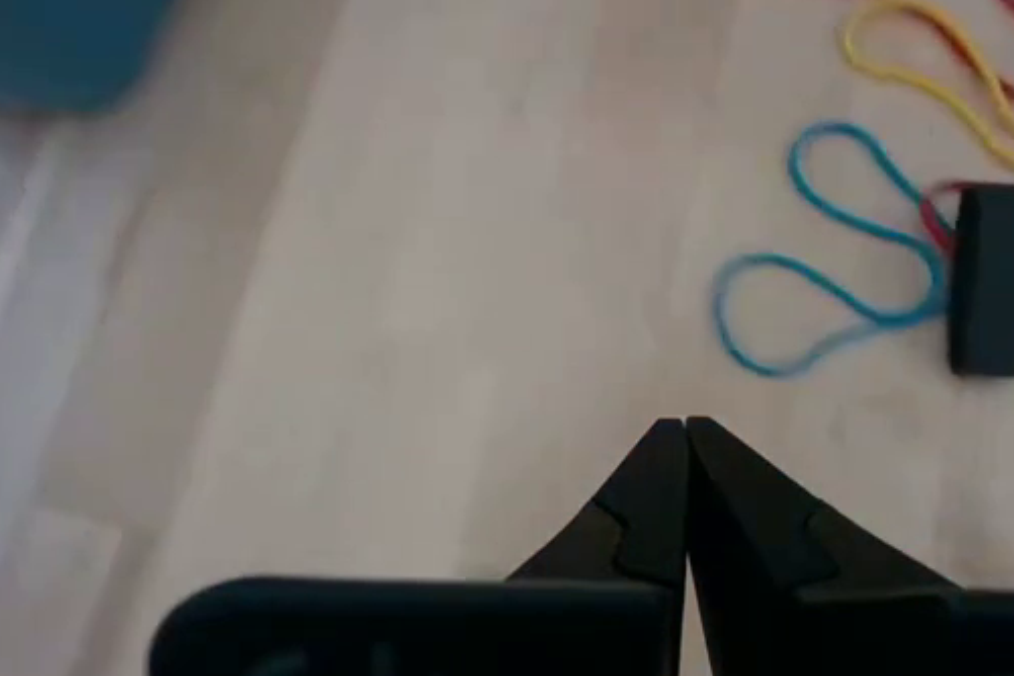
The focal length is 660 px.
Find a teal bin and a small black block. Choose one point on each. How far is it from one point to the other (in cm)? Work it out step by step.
Teal bin: pixel (53, 21), depth ≈ 19.7 cm
Small black block: pixel (996, 227), depth ≈ 19.4 cm
Gap across the image ≈ 29.1 cm
Depth gap = 19.7 - 19.4 = 0.3 cm
Total distance = sqrt(gap across the image^2 + depth gap^2) = sqrt(29.1^2 + 0.3^2) = 29.1 cm
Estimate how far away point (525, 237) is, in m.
0.222
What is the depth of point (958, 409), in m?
0.206
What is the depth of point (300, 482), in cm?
20.9
